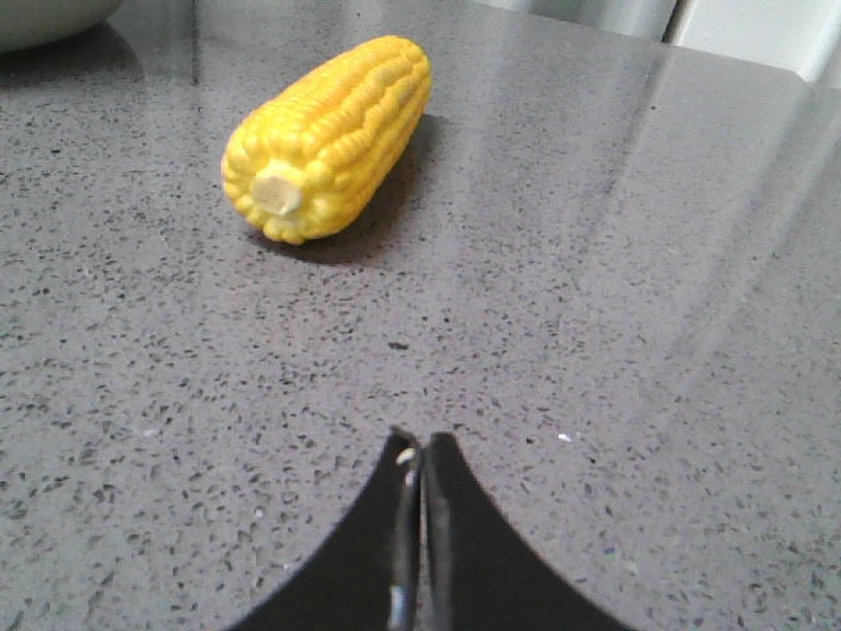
fingertip distance (the corn) (cm) = 12.2
